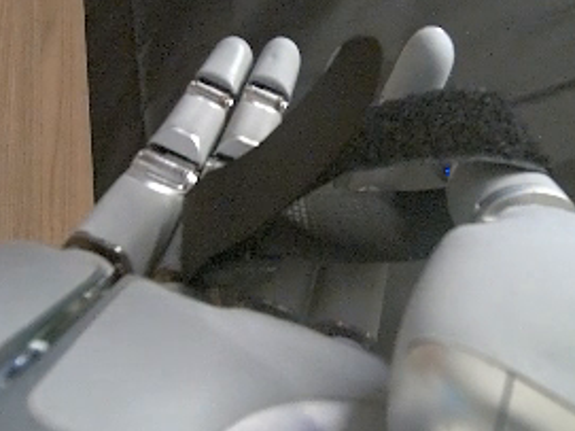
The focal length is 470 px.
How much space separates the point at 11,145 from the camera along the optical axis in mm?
468

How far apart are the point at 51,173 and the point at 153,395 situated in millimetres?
518

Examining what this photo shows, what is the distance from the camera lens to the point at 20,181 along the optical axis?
18.43 inches

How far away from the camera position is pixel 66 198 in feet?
1.76

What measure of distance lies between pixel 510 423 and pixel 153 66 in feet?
2.11

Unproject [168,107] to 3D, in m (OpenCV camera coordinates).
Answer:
(-0.148, -0.128, 0.608)

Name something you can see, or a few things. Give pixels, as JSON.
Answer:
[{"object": "black velcro strap", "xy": [336, 151]}]

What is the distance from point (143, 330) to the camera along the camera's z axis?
0.07 m

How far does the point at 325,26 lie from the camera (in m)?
0.60

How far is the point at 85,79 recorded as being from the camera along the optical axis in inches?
25.43

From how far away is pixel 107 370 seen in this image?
65mm

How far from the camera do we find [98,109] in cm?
63.0

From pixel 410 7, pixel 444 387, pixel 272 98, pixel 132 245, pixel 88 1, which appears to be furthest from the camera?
pixel 88 1

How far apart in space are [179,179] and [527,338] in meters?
0.09

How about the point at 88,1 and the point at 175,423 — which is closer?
the point at 175,423

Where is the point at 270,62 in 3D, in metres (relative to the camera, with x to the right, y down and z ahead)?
(-0.005, -0.045, 0.150)

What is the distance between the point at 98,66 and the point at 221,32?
0.564 ft

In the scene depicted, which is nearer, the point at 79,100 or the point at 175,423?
the point at 175,423
